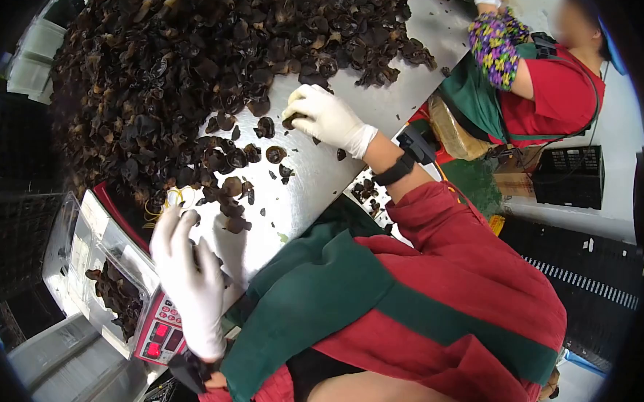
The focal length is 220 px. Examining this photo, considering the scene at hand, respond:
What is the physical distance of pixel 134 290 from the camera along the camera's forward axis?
204mm

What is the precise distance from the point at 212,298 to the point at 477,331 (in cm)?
26.4

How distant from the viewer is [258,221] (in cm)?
37.0

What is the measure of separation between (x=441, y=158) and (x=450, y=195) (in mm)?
722

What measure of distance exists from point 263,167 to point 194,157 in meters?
0.126

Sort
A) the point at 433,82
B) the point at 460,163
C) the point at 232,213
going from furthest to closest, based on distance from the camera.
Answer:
the point at 460,163, the point at 433,82, the point at 232,213

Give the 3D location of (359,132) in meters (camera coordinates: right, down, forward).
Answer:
(0.056, -0.100, 0.314)

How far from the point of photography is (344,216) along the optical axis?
402 mm

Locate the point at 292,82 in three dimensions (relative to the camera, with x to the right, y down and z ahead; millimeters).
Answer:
(-52, -220, 371)

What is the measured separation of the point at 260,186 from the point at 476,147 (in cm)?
77.9

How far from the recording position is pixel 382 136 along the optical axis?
32.4 centimetres

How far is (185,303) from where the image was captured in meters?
0.199

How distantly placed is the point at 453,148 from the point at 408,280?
755mm

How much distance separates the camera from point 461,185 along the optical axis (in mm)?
1426

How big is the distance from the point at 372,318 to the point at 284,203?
9.91 inches

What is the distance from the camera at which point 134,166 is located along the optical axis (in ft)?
0.910

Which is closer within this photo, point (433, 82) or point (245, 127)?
point (245, 127)

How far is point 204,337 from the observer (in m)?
0.206

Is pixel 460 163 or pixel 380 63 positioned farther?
pixel 460 163

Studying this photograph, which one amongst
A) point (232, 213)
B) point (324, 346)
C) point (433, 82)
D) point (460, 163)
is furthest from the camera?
point (460, 163)

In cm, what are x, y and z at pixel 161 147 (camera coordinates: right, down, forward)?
(-27.2, -9.3, 30.0)

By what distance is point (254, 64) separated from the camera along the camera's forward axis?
0.328 metres
